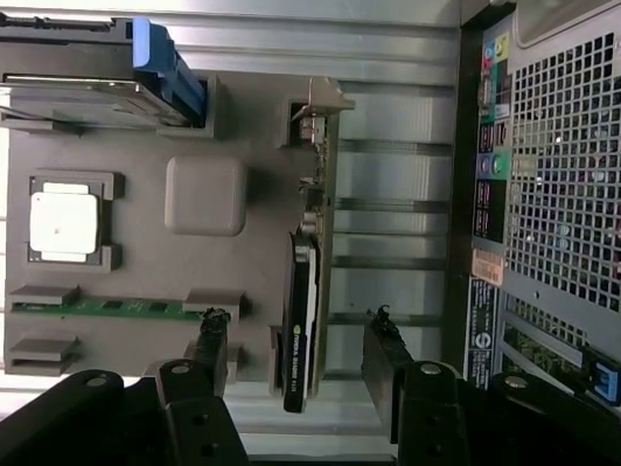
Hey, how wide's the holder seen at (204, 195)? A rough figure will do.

My estimate is 0.03 metres.

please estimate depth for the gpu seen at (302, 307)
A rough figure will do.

Close to 0.23 metres.

